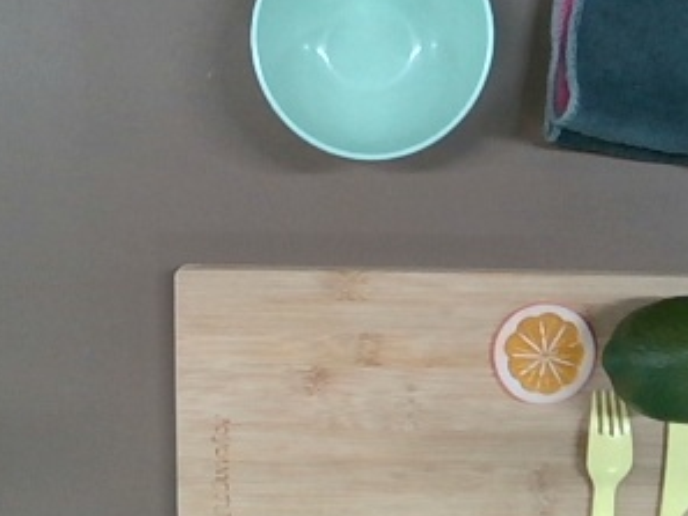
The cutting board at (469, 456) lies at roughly 52 cm from the camera.
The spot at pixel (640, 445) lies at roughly 52 cm from the camera.
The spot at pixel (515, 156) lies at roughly 51 cm from the camera.
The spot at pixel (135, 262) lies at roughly 51 cm from the camera.
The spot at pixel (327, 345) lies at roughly 51 cm from the camera.
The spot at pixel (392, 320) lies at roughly 51 cm from the camera.
